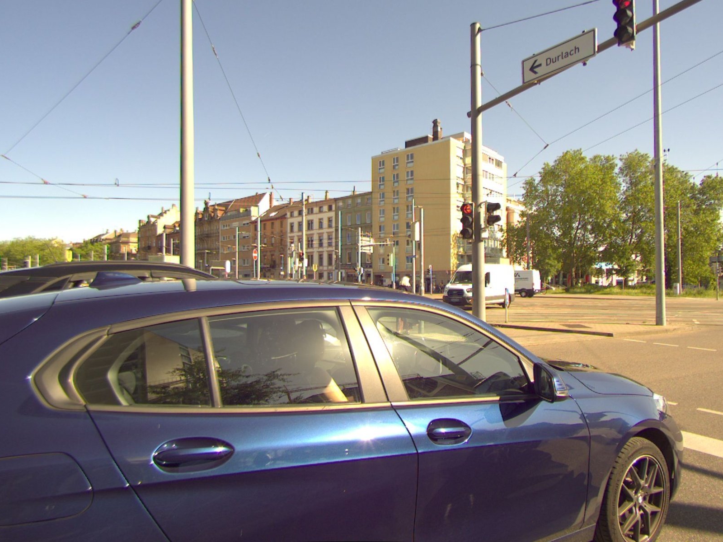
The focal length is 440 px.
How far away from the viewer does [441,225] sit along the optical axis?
68.8 meters

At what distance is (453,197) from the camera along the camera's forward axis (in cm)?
6955

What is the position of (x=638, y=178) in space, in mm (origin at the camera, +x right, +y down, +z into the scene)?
(38737, -12415, 62883)

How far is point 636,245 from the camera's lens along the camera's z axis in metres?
72.1

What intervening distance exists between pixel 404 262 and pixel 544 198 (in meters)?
23.6

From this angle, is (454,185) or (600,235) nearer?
(600,235)

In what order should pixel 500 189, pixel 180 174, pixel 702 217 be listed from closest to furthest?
1. pixel 180 174
2. pixel 702 217
3. pixel 500 189

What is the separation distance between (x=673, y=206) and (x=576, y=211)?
14.2 m

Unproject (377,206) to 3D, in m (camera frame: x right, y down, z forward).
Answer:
(2.96, -11.12, 79.78)

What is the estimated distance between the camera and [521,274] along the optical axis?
45.6 m

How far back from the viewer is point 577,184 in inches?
2311

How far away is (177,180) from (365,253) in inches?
2816

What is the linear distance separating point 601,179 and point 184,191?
2425 inches

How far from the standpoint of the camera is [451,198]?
6881 cm

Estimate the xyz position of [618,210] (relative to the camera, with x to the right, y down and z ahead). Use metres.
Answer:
(34.31, -7.75, 59.90)

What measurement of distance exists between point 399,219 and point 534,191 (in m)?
21.6

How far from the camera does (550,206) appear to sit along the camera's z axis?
215 feet

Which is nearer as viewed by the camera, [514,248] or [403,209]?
[514,248]

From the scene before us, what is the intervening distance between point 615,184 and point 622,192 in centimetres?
595

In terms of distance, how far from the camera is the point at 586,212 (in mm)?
61842

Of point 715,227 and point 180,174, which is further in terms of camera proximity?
point 715,227

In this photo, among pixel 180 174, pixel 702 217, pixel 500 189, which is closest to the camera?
pixel 180 174

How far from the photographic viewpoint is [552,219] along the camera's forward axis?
64.9 metres
